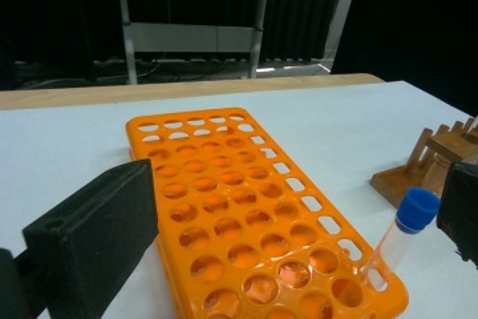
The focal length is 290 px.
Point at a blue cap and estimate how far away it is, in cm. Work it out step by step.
Position in the image: (418, 208)
Opposite edges: (407, 231), (427, 190)
Size in pixels = sqrt((427 - 407)**2 + (231 - 190)**2) = 46 px
Real size ~ 2.2 cm
Depth = focal length * real size / size in pixels = 290 * 2.2 / 46 = 13.9 cm
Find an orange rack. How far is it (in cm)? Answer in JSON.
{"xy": [266, 254], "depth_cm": 17.6}
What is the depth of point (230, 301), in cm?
15.2
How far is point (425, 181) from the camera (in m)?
0.29
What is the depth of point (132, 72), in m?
1.58
